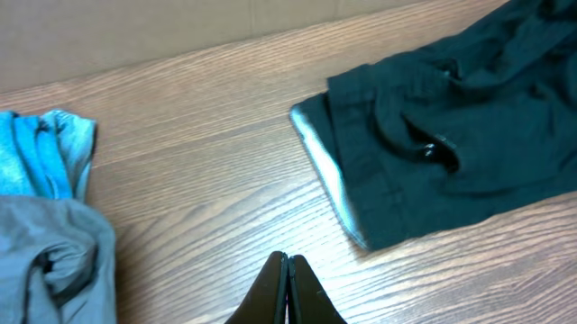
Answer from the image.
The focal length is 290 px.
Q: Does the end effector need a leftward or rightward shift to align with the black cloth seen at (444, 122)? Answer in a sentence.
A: To grasp the black cloth seen at (444, 122), the jaws have to slide right.
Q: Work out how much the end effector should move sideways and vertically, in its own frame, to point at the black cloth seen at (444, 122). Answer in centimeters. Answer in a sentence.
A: The alignment correction needed for the black cloth seen at (444, 122) in gripper coordinates is 19.3 centimeters right and 4.3 centimeters down.
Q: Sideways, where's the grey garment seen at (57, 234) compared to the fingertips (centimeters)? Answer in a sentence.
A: The left/right gap between the gripper fingers and the grey garment seen at (57, 234) measures 17.4 centimeters left.
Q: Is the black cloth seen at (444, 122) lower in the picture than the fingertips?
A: No.
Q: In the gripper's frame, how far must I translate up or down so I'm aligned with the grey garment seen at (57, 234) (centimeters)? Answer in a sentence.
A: In the tool frame, the vertical correction needed to align with the grey garment seen at (57, 234) is 7.2 centimeters down.
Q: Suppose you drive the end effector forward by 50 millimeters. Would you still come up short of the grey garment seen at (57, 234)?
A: yes
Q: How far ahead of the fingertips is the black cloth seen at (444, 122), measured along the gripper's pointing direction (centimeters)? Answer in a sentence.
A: The fingertips would come level with the black cloth seen at (444, 122) after a forward move of 28.0 centimeters.
